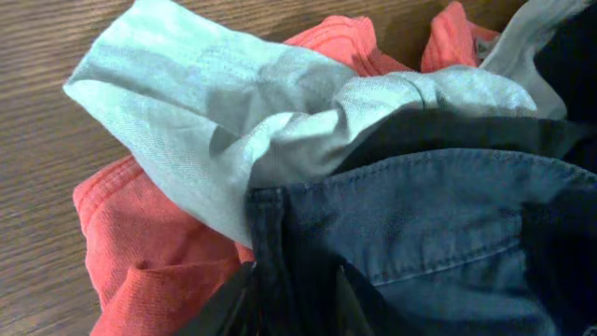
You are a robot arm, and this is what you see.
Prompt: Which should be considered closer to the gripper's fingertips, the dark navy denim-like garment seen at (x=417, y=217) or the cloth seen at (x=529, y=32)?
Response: dark navy denim-like garment

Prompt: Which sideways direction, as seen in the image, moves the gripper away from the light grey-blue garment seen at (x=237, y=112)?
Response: right

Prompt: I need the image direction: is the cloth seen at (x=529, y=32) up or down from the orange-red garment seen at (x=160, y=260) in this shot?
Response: up

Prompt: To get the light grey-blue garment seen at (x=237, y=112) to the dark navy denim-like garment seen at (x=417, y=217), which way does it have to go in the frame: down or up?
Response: down

